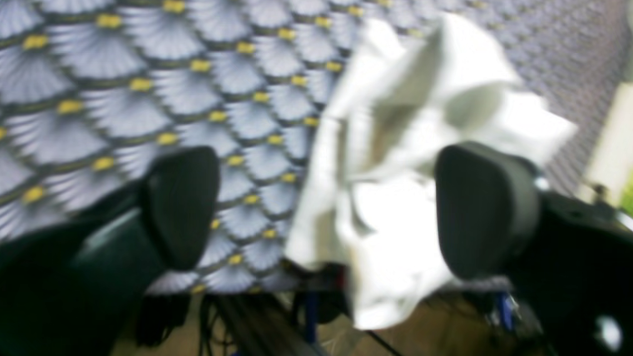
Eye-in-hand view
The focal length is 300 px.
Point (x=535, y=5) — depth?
330 millimeters
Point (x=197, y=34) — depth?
157 millimeters
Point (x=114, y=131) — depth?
148 millimeters
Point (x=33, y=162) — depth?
134 millimeters
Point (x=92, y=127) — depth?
143 millimeters
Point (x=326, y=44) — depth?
200 millimeters
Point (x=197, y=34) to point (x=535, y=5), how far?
375 millimeters
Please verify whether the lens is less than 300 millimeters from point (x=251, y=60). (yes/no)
yes
